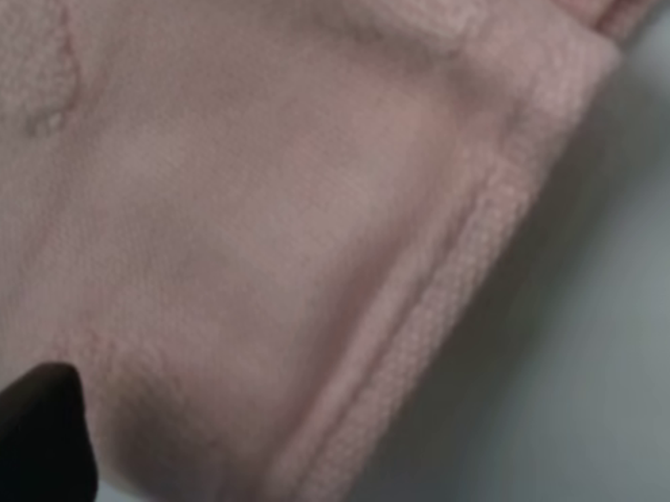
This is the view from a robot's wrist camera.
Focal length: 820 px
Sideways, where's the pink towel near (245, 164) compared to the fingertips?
2.0 cm left
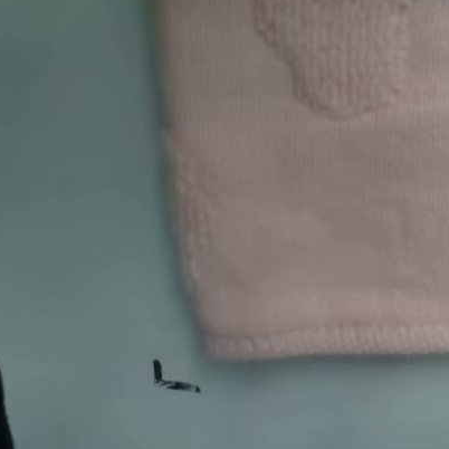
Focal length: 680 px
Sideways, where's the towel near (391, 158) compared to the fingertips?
2.9 cm right
